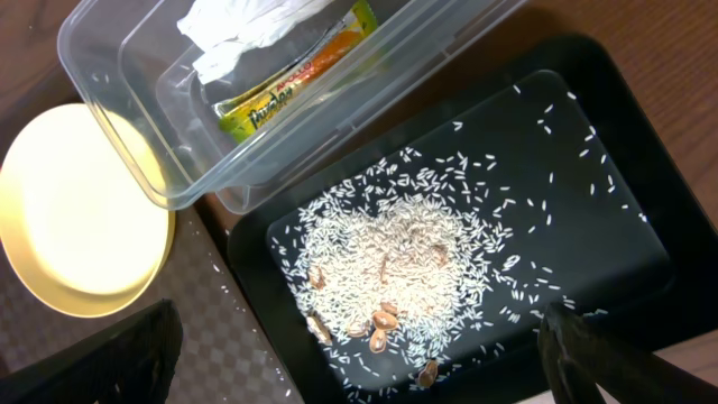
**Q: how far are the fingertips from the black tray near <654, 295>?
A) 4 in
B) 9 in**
B)

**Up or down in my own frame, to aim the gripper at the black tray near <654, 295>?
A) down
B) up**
A)

